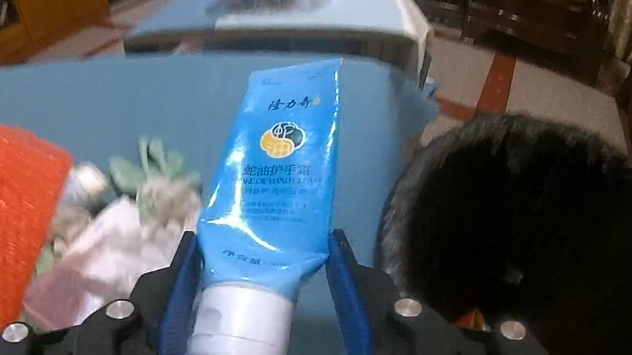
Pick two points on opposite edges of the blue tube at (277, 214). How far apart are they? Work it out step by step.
Physical size ≈ 4.3 cm
Opposite edges: (205, 208), (330, 220)
Size in pixels = √((330 - 205)² + (220 - 208)²) = 126 px
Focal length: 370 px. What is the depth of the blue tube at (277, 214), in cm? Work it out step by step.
Distance from the camera = focal length × physical size / size in pixels = 370 × 4.3 / 126 = 12.6 cm
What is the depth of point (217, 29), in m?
0.645
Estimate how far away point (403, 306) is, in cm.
7.5
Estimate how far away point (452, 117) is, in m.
1.173
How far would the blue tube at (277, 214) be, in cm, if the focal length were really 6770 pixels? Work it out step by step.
Distance from the camera = focal length × physical size / size in pixels = 6770 × 4.3 / 126 = 231.0 cm
